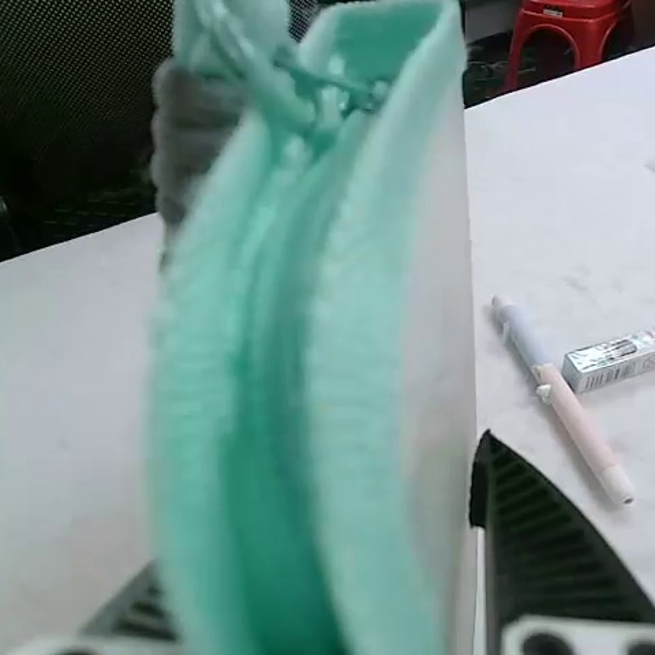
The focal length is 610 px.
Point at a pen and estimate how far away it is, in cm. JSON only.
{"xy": [554, 389], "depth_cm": 30.9}
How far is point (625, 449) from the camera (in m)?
0.29
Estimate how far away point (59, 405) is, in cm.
33.9
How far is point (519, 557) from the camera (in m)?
0.15
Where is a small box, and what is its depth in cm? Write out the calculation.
Location: (599, 365)
Endpoints: (615, 340), (627, 377)
Apparent size = sqrt((627 - 615)^2 + (377 - 340)^2) = 39 px
True size: about 2.0 cm
Distance = focal length * true size / apparent size = 610 * 2.0 / 39 = 31.3 cm
